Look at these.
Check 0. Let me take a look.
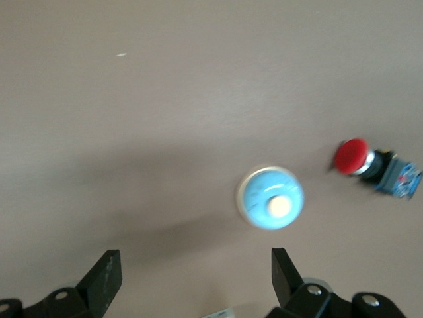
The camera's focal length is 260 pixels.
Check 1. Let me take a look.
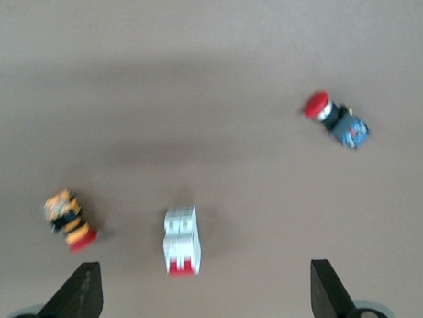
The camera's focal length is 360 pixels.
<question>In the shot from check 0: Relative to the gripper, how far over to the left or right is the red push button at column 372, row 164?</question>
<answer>right 17.0 centimetres</answer>
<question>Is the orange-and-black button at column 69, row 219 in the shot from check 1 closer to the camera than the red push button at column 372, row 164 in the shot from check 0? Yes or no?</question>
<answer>no</answer>
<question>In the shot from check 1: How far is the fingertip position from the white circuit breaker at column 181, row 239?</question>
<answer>29.2 centimetres</answer>
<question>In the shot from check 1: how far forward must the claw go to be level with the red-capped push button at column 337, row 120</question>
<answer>27.6 centimetres</answer>
